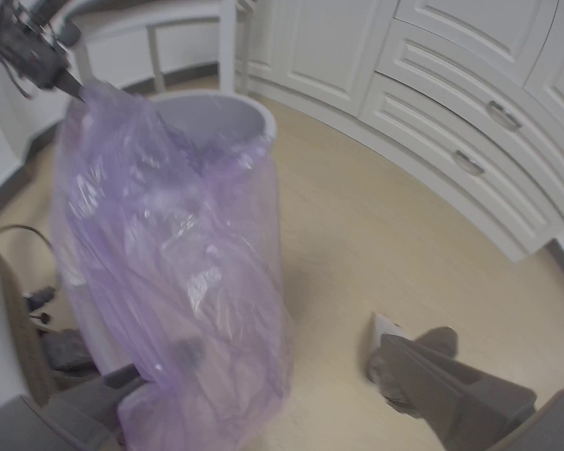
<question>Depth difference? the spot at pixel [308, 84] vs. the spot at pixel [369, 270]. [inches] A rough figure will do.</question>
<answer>13 inches</answer>
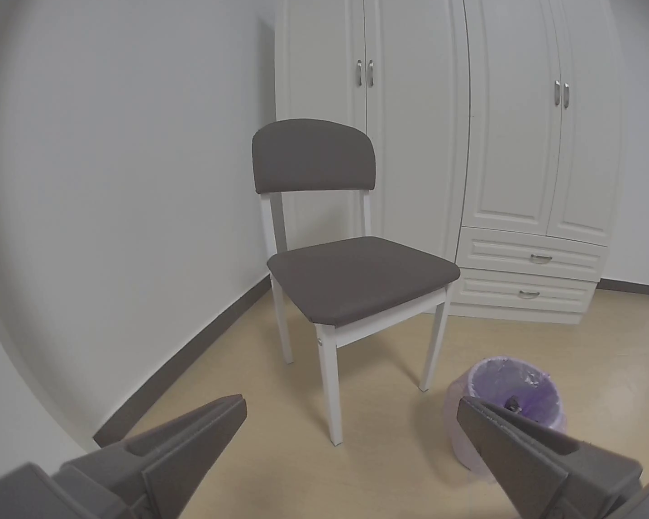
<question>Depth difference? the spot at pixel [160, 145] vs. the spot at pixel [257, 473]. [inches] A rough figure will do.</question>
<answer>9 inches</answer>
